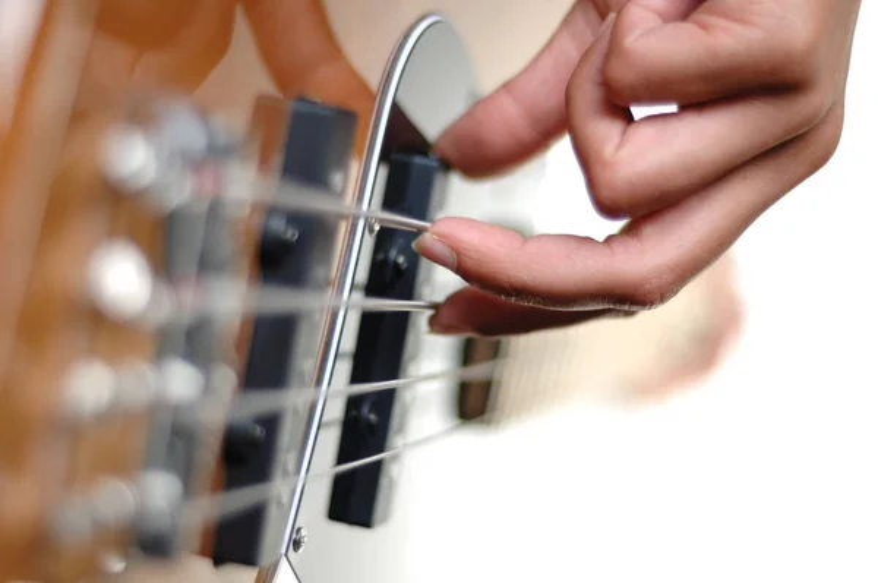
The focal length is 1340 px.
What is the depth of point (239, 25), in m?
0.247
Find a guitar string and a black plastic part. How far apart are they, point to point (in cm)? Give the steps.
Guitar string: at (278, 487), depth ~ 28.5 cm
Black plastic part: at (280, 333), depth ~ 27.2 cm
Offset across the image ~ 3.3 cm
Depth offset = 28.5 - 27.2 = 1.3 cm
Total distance = sqrt(offset across the image**2 + depth offset**2) = sqrt(3.3**2 + 1.3**2) = 3.5 cm
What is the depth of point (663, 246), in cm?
29.5
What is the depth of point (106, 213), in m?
0.211
